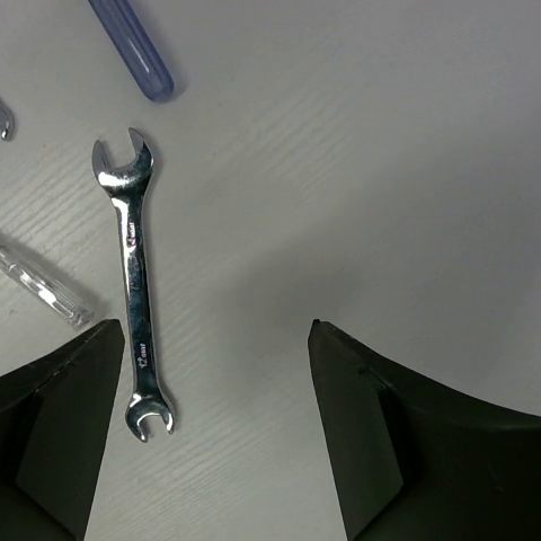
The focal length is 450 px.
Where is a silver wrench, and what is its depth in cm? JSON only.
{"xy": [125, 183], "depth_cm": 20.6}
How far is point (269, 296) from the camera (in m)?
0.211
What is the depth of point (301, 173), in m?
0.202
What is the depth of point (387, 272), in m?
0.207
